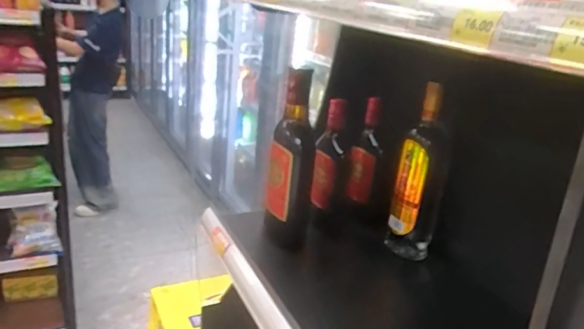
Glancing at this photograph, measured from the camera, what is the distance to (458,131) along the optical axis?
662mm

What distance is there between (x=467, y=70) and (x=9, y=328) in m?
1.77

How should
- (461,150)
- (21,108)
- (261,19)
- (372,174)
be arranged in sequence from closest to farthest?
1. (461,150)
2. (372,174)
3. (21,108)
4. (261,19)

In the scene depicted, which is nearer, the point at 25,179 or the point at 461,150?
the point at 461,150

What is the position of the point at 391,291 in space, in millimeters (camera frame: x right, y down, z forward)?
(147, 187, 719)

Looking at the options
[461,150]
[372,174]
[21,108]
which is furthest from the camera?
[21,108]

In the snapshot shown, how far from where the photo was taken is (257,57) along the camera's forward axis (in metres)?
2.70

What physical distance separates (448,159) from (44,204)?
144.4 centimetres

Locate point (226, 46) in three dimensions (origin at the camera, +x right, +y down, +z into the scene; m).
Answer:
(-0.379, -0.683, 2.840)

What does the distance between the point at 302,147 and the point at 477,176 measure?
24.7cm

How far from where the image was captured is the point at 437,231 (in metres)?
0.70

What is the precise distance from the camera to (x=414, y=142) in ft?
2.21

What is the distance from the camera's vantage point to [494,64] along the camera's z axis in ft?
2.02

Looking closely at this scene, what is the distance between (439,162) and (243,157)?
2228 mm

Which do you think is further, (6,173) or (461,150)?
(6,173)

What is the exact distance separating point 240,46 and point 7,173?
1.42m

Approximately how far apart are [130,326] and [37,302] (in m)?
0.35

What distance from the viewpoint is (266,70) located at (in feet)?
8.98

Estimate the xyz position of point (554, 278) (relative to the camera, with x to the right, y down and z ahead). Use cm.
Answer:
(11.7, 5.1, 21.8)

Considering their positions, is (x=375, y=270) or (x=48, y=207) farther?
(x=48, y=207)

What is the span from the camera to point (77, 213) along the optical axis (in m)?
2.65

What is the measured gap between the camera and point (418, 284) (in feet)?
2.33

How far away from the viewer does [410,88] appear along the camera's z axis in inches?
30.22
